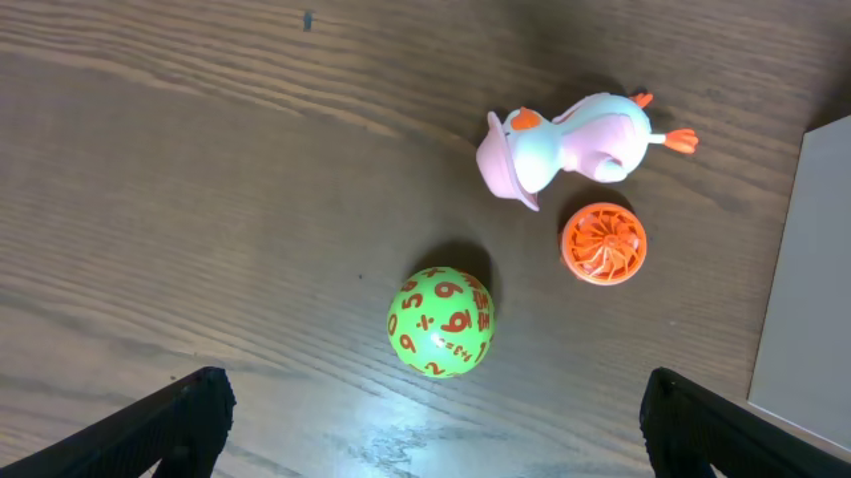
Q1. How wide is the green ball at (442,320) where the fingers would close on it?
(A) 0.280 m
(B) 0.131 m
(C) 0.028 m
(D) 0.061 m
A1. (D) 0.061 m

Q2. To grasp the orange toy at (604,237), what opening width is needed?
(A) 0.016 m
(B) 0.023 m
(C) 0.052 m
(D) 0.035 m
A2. (C) 0.052 m

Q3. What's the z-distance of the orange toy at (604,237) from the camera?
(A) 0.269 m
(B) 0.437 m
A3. (A) 0.269 m

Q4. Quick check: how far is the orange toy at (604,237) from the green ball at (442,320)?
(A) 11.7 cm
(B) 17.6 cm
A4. (A) 11.7 cm

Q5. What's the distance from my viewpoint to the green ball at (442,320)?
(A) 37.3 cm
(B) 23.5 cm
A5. (B) 23.5 cm

